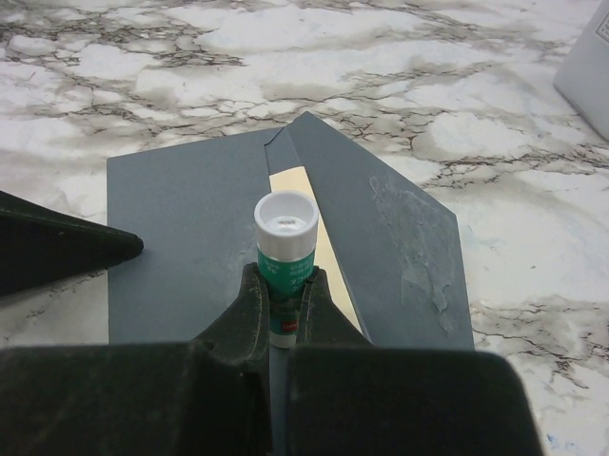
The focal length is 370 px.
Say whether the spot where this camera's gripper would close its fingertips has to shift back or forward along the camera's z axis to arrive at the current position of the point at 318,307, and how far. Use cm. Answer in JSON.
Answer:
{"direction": "back", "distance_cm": 4.5}

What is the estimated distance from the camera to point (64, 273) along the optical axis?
166 millimetres

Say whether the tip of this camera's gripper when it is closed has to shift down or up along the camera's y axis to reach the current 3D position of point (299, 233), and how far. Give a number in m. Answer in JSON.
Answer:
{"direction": "up", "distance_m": 0.019}

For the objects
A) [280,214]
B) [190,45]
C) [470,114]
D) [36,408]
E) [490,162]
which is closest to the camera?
[36,408]

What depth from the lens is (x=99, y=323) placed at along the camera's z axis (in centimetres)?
16.6

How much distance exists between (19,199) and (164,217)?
0.218 ft

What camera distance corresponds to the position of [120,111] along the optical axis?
0.805ft

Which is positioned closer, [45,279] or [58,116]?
[45,279]

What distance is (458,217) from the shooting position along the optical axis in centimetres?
20.7

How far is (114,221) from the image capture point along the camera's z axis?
19.6 centimetres

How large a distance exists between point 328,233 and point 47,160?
6.79 inches

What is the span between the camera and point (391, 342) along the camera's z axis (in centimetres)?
16.6

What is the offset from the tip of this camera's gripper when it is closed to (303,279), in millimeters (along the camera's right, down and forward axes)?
(5, -3, -25)

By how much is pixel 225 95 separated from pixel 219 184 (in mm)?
82

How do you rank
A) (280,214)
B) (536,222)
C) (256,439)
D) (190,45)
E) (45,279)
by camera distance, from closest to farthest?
1. (256,439)
2. (280,214)
3. (45,279)
4. (536,222)
5. (190,45)

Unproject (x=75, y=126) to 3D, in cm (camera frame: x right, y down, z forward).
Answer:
(-14.8, -6.6, 23.6)

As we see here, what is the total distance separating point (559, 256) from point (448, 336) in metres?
0.084

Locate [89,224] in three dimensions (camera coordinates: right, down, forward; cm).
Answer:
(-9.4, -0.2, 16.0)

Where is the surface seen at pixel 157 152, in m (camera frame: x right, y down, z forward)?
(-0.091, -0.047, 0.225)

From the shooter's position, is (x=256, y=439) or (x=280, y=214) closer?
(x=256, y=439)

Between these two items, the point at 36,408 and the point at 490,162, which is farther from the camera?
the point at 490,162

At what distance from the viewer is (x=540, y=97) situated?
0.272 metres

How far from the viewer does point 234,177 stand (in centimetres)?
21.6

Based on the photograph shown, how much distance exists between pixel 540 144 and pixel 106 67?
309 mm

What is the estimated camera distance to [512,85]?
10.98 inches

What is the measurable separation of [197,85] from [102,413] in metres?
0.267

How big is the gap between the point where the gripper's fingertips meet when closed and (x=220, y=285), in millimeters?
46
